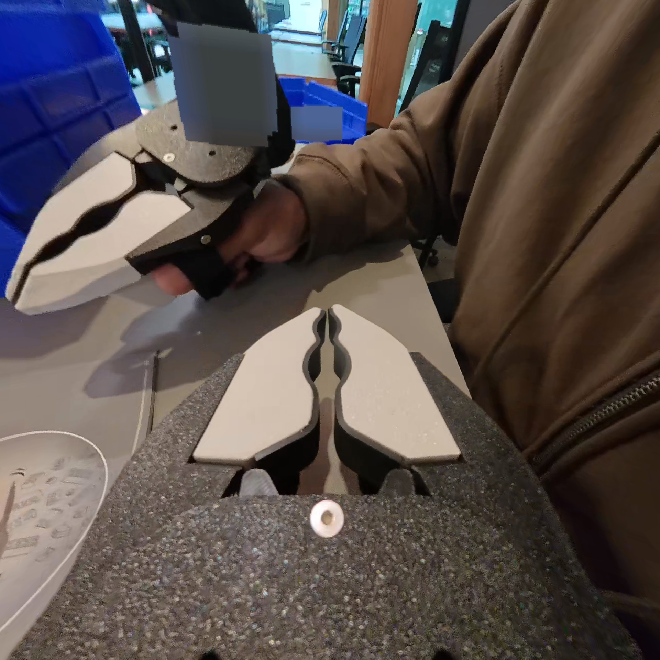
**Question:** distance camera the point at (618, 362)
Measure in cm. Round it. Number only.
**Answer:** 13

**Question:** If I drew a straight line from the point at (6, 393) to the point at (640, 619), how long would it be? Measure in cm. Round it. Number only.
**Answer:** 35

**Question:** Which one is more distant from the lens: the point at (595, 316) or the point at (352, 240)?
**Answer:** point at (352, 240)

**Question:** What depth does the camera see the point at (501, 412) at? Measure in cm. Round it. Number only.
**Answer:** 20

**Question:** Between the point at (595, 316) and the point at (80, 404), what's the distance? Measure in cm. Round it. Number only.
**Answer:** 29

**Question:** is the point at (80, 404) behind the point at (640, 619) depth-wise
**Answer:** yes

